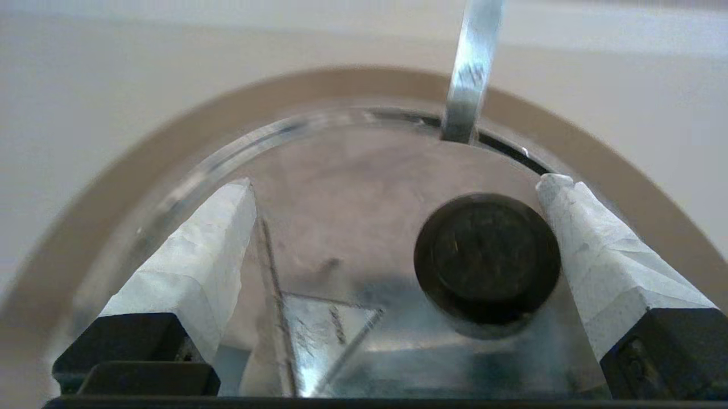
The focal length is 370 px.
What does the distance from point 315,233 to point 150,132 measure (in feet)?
0.353

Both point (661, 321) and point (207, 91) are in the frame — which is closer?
point (661, 321)

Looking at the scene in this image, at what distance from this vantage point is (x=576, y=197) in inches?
4.31

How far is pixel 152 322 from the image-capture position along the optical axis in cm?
7.2

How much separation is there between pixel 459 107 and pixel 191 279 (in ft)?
0.469

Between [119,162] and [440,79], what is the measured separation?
0.590 feet

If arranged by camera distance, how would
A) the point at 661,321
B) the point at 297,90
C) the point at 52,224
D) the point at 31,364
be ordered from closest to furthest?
the point at 661,321, the point at 31,364, the point at 52,224, the point at 297,90

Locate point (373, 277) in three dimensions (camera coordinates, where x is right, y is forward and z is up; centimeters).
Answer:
(0.4, 16.3, -3.0)

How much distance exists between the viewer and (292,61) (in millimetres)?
233

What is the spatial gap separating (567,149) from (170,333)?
211 millimetres

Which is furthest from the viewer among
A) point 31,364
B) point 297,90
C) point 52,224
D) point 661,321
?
point 297,90

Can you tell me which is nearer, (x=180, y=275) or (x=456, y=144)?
(x=180, y=275)

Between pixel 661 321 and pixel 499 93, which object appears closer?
pixel 661 321

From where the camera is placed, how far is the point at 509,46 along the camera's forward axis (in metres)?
0.254

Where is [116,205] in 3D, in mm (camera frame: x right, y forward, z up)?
(-114, 169, 2)

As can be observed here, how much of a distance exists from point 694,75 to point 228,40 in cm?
31.5

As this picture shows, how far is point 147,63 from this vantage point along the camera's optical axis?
22.5 centimetres

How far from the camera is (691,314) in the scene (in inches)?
2.85

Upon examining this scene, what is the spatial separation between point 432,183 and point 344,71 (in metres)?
0.091

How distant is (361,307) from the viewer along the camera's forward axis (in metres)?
0.155

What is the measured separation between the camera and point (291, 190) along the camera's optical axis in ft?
0.604

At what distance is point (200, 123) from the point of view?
0.197m

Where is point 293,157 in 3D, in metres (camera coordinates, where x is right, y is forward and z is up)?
(-0.037, 0.194, 0.027)
